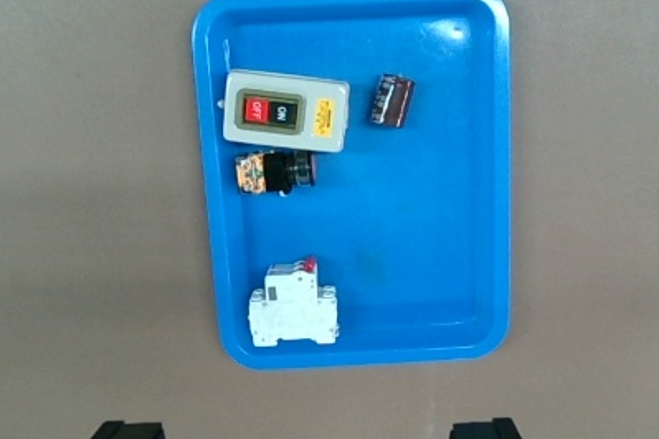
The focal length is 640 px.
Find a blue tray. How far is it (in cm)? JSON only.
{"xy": [403, 215], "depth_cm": 58.9}
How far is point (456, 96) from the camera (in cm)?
56.6
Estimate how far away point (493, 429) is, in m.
0.188
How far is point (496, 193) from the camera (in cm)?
55.9
